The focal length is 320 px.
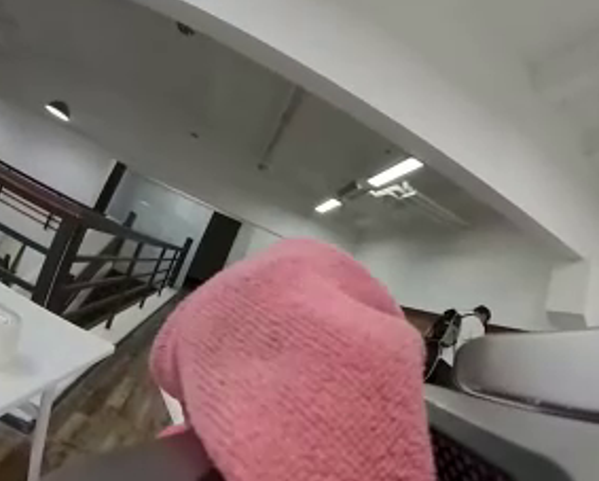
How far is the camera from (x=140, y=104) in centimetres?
559.6

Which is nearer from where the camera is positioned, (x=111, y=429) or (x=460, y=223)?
(x=111, y=429)

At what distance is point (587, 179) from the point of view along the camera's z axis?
7.146 ft

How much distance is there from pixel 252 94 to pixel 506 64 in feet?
11.066

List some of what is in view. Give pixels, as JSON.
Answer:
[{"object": "pink cloth", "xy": [316, 422]}]

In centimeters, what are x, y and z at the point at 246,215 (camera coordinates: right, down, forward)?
(-101.2, -48.3, 611.3)

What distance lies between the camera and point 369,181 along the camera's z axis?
4.189 m

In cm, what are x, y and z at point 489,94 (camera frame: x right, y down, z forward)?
(135.1, -107.9, 191.0)

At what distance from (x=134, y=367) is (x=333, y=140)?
3803 millimetres

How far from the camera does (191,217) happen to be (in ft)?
20.596

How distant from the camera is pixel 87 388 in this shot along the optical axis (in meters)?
1.705

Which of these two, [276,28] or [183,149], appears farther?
[183,149]

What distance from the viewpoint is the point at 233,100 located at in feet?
15.314

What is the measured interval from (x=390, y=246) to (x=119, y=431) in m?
5.208

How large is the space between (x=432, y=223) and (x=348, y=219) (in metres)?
2.000

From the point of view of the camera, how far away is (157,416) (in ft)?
5.895

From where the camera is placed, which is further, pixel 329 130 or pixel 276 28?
pixel 329 130

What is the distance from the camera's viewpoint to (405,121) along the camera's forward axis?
168.8cm
